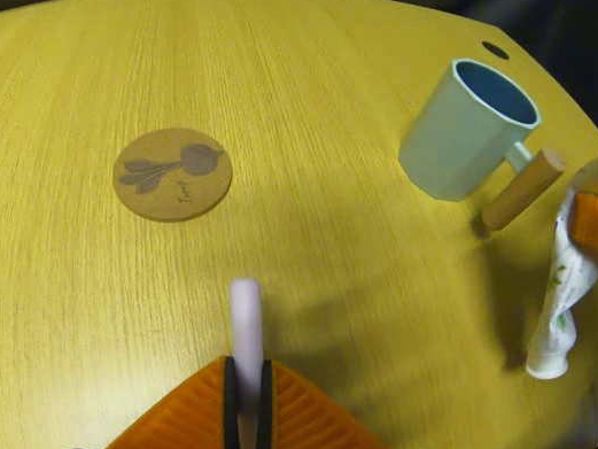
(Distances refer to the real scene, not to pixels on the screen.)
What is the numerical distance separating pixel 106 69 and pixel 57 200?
0.504ft

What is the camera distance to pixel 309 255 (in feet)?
0.69

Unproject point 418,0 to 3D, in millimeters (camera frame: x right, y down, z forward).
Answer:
(196, -381, 443)

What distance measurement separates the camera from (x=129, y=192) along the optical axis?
0.20 metres

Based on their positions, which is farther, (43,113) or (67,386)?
(43,113)

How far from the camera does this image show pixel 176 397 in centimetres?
10.5

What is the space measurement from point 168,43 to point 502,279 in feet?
1.19

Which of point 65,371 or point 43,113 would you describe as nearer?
point 65,371

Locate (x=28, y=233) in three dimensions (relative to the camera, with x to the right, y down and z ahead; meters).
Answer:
(-0.161, 0.007, 0.177)

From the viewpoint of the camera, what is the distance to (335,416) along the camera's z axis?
0.336ft

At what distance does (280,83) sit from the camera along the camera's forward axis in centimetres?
28.7

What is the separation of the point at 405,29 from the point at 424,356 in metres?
0.43

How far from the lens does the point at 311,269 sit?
0.20 m

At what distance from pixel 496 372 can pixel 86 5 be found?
0.56m

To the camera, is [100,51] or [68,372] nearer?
[68,372]

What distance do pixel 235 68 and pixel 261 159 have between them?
0.12m

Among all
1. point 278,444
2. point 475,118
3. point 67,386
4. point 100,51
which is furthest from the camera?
point 100,51

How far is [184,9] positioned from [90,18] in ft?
0.35

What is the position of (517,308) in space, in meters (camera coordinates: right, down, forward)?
(0.158, 0.067, 0.224)

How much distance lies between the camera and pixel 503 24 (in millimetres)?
509

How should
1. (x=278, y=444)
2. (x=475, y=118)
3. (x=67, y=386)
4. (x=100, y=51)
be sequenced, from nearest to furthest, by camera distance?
1. (x=278, y=444)
2. (x=67, y=386)
3. (x=475, y=118)
4. (x=100, y=51)

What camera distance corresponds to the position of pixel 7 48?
0.816 feet

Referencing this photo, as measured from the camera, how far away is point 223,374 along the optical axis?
0.12 metres
